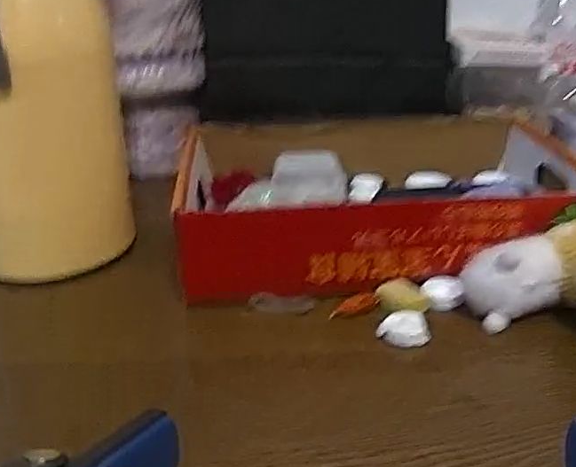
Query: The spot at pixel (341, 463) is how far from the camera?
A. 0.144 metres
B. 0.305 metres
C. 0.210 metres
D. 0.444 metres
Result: B.
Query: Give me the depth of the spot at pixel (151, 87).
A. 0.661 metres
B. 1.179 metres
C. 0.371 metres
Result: A.
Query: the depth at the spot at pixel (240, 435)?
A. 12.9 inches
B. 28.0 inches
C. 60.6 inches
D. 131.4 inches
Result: A.
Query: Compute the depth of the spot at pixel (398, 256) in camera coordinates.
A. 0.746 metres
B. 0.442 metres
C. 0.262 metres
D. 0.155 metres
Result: B.
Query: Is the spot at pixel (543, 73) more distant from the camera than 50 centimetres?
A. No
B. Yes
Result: B.
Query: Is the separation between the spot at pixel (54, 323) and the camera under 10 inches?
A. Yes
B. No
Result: B.
